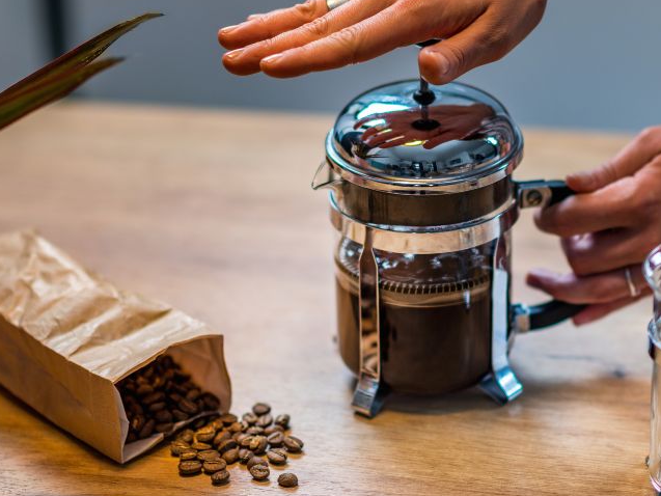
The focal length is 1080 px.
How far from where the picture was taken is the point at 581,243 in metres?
1.02

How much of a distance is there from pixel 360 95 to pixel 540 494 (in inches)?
14.2

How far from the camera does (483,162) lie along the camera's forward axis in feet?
2.73

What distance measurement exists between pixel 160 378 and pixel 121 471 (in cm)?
9

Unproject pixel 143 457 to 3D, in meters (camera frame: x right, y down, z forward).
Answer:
(-0.15, 0.17, 0.90)

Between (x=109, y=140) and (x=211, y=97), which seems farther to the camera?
(x=211, y=97)

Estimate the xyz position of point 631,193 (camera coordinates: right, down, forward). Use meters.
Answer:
(0.27, -0.05, 0.97)

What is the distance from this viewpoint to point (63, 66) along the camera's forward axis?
757mm

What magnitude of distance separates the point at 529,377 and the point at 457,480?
18 centimetres

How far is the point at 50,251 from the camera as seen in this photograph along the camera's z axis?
1061 millimetres

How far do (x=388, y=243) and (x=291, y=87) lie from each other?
6.06 feet

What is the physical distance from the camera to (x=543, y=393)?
3.17 ft

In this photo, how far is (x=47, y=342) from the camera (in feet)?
3.00

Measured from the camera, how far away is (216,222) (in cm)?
131

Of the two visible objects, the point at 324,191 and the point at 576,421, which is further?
the point at 324,191

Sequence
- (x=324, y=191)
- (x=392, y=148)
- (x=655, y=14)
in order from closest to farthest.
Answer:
1. (x=392, y=148)
2. (x=324, y=191)
3. (x=655, y=14)

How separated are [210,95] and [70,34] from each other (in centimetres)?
36

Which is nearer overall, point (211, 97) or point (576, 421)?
point (576, 421)

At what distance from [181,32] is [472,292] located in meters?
1.86

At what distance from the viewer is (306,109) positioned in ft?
8.83

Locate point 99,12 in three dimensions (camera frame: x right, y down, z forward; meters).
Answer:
(-0.54, -0.55, 2.56)

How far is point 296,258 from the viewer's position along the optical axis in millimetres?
1225

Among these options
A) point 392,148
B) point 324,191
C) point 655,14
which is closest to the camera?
point 392,148
